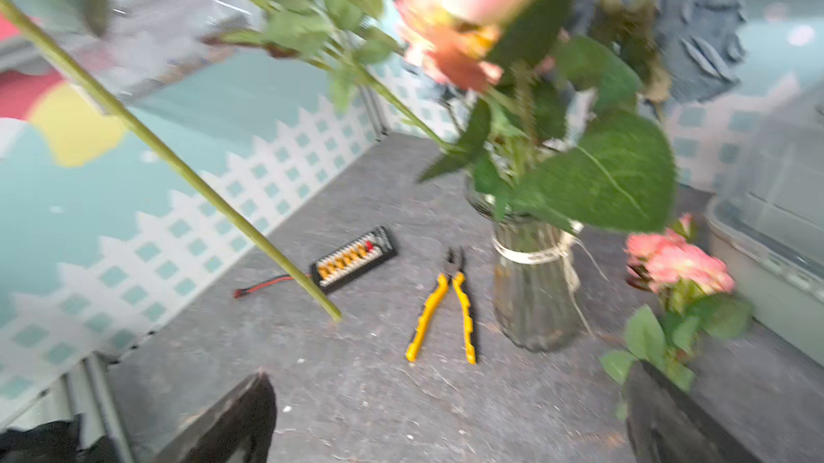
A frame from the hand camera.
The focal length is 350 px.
Distance from the claw tips to the stem located at <368, 78> is estimated at 9 inches.
In this image, the vase located at <539, 318> sits on the gripper's right.
The approach depth from the fingertips to the vase located at <539, 318> is about 9 inches.
